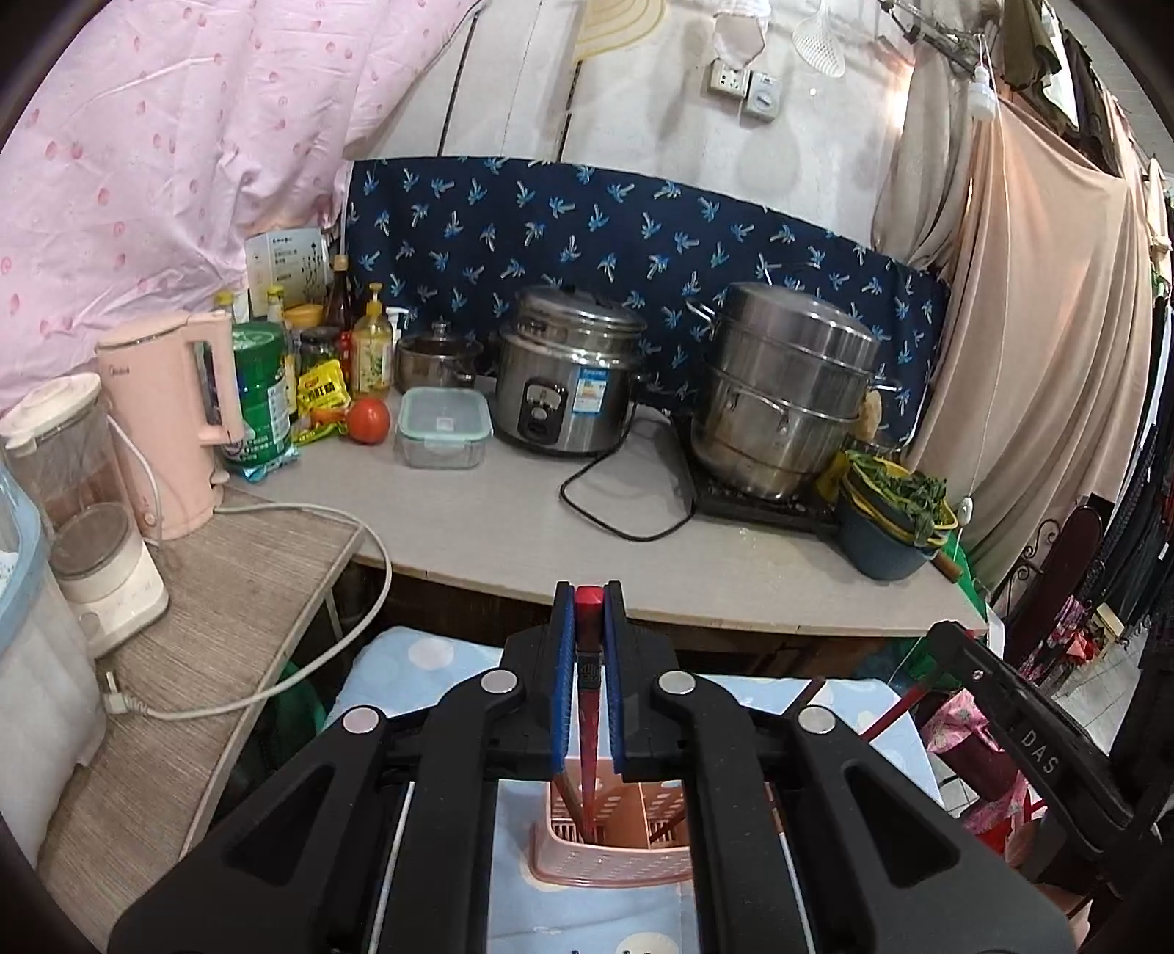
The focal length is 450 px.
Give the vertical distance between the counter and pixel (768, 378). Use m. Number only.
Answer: 0.242
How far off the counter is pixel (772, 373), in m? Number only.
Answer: 0.251
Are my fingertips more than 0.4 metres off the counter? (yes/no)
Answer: No
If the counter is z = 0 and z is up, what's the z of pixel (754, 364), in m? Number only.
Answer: 0.253
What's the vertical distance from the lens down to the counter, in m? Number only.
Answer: 0.371
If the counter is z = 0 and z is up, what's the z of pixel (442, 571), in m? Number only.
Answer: 0.000
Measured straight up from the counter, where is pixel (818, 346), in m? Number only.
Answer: 0.315
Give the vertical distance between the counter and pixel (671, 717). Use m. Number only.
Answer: 0.301
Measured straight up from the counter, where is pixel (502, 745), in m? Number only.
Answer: 0.296
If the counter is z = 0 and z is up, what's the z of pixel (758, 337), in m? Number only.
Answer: 0.294
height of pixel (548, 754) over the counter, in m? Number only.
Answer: 0.298
